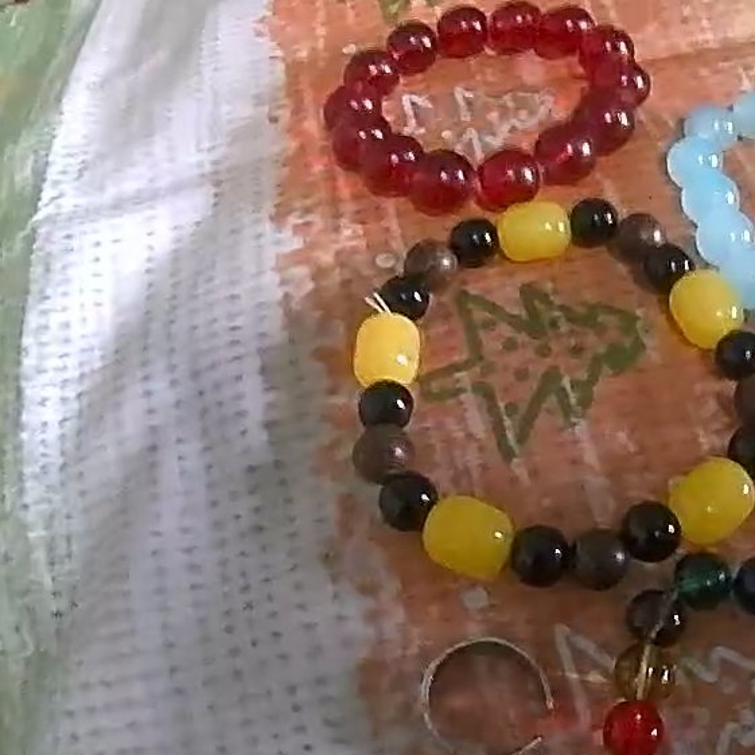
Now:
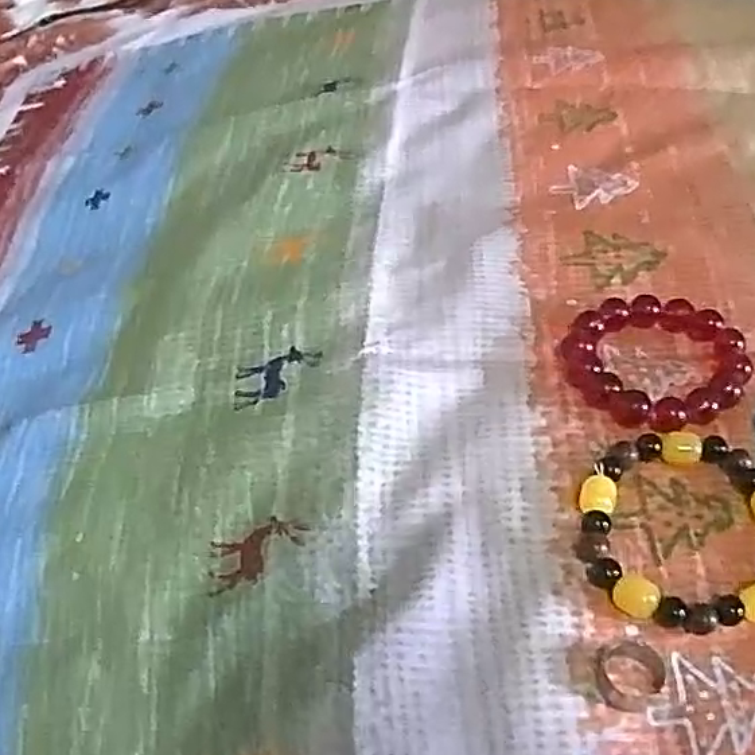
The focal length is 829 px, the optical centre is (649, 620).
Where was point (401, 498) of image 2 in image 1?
[86, 439]
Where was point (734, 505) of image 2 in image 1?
[641, 316]
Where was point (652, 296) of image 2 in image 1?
[471, 8]
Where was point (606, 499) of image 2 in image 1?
[399, 357]
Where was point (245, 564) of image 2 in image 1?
out of view
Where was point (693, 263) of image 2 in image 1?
out of view
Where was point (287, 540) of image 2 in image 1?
out of view
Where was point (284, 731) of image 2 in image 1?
out of view
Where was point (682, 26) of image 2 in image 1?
out of view
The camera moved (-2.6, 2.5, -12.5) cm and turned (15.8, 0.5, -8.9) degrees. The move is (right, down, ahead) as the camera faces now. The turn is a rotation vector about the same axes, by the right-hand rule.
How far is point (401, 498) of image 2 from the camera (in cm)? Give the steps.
Same point in image 1: (86, 439)
Lens distortion: too large to triangulate
Depth ≈ 26.4 cm
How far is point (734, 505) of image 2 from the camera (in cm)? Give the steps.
Same point in image 1: (641, 316)
Lens distortion: too large to triangulate
Depth ≈ 28.1 cm
